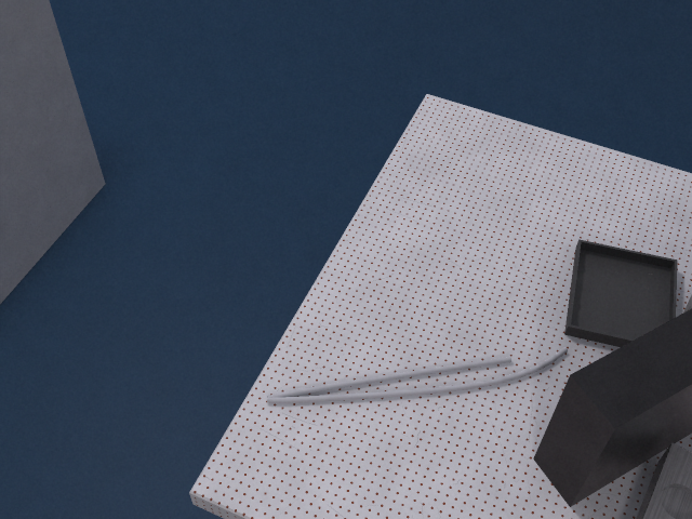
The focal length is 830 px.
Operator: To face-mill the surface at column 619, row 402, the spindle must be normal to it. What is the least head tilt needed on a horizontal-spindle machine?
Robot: 90 degrees
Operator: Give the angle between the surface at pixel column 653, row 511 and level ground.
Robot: 1 degree
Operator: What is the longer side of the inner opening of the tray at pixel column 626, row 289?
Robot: 0.112 metres
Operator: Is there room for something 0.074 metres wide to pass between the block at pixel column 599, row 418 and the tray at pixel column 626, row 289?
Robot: no
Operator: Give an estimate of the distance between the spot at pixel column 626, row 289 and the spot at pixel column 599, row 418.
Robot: 0.283 metres
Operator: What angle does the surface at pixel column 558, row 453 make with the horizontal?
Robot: 90 degrees
